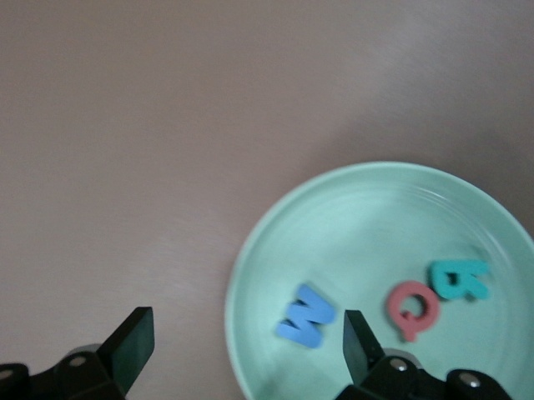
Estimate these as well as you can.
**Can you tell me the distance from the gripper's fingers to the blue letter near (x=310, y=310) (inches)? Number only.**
2.8

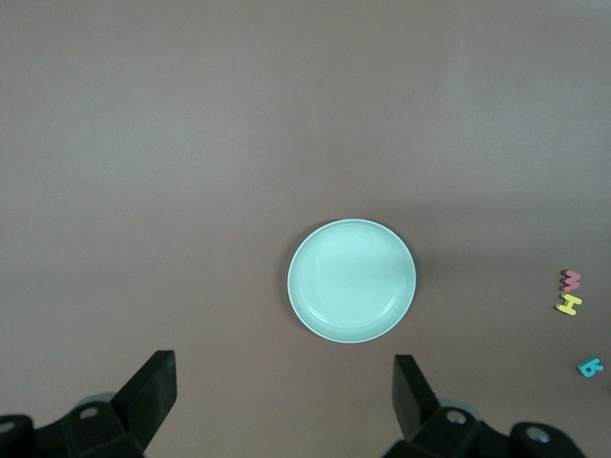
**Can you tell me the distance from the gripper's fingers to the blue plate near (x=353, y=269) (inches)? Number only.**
17.1

